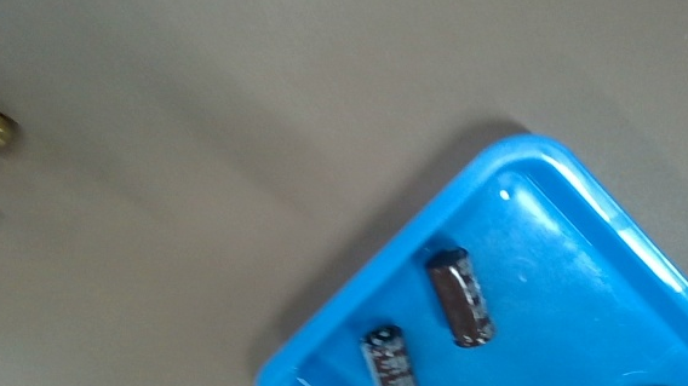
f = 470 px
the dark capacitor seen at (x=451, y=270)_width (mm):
26
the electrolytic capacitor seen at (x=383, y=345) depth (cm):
30.7
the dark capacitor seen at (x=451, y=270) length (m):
0.066
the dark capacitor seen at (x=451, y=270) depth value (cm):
28.8
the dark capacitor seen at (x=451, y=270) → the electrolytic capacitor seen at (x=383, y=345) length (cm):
6.7
